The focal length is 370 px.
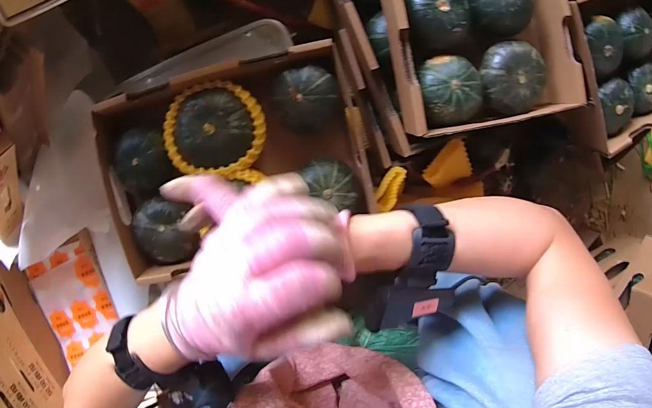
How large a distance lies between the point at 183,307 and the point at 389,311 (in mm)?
147

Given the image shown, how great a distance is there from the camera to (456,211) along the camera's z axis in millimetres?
272

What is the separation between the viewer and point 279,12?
54.1cm

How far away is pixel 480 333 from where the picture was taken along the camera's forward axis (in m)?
0.290

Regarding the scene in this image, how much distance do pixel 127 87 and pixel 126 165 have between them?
0.414ft

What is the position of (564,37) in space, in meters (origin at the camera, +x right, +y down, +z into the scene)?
(0.286, -0.186, 0.342)

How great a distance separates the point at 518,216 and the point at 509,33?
22.5cm

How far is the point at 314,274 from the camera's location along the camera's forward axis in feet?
0.652

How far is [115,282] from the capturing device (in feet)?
1.615

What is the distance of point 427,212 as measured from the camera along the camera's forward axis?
0.270m

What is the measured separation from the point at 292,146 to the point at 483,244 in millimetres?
252

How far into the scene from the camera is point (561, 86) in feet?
1.226

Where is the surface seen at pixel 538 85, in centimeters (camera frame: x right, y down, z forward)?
(24.2, -12.6, 35.8)

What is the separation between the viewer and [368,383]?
1.204ft

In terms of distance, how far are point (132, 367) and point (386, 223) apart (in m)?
0.220

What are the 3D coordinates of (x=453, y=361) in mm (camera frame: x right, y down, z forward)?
(112, 144, 299)

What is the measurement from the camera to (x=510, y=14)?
12.91 inches

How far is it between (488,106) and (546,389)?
0.302 metres
